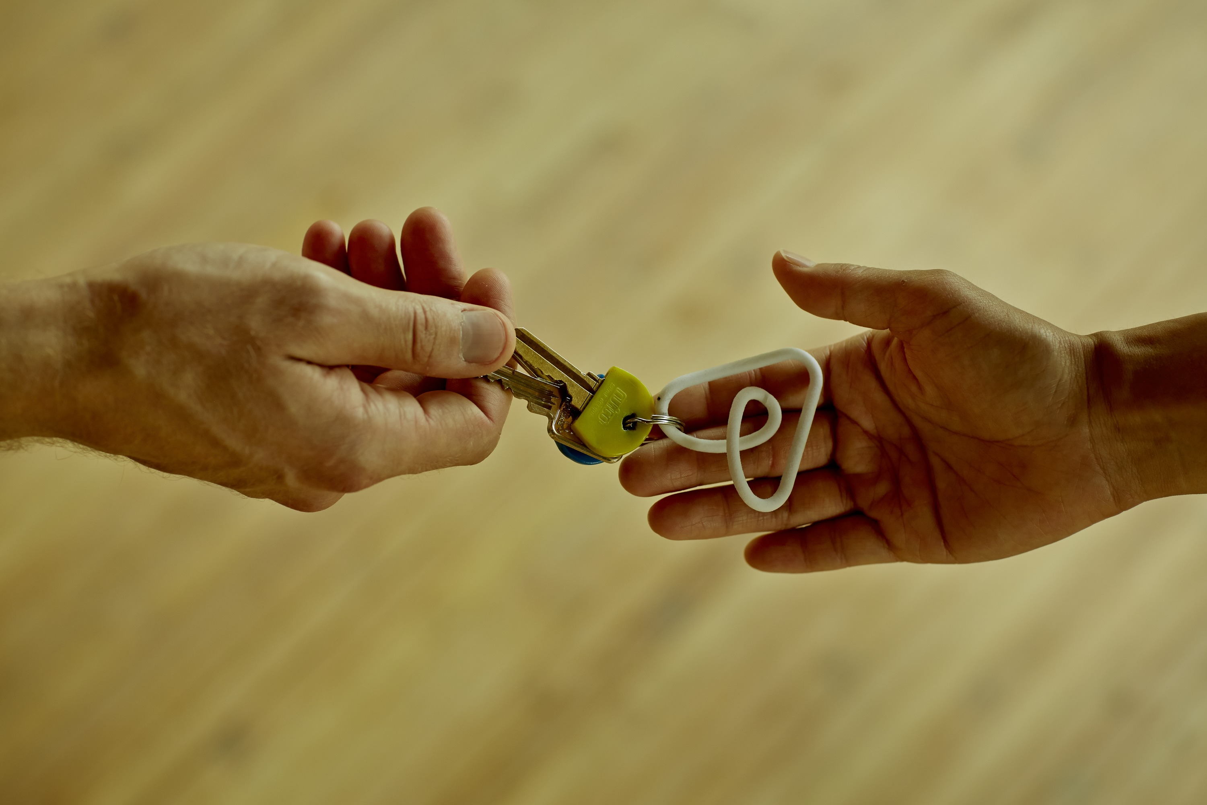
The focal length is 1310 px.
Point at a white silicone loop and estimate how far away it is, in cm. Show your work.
Location: (736, 421)
Edge pixels: (684, 374), (800, 457)
Apparent size = √((800 - 684)² + (457 - 374)²) = 143 px
Real size ≈ 5.1 cm
Depth = focal length × real size / apparent size = 1310 × 5.1 / 143 = 46.7 cm
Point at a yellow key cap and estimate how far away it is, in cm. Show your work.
Location: (614, 414)
Edge pixels: (598, 453), (634, 377)
Apparent size = √((634 - 598)² + (453 - 377)²) = 84 px
Real size ≈ 3.0 cm
Depth = focal length × real size / apparent size = 1310 × 3.0 / 84 = 46.8 cm
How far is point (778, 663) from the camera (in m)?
0.595
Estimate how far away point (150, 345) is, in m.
0.416
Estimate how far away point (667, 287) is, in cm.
64.6
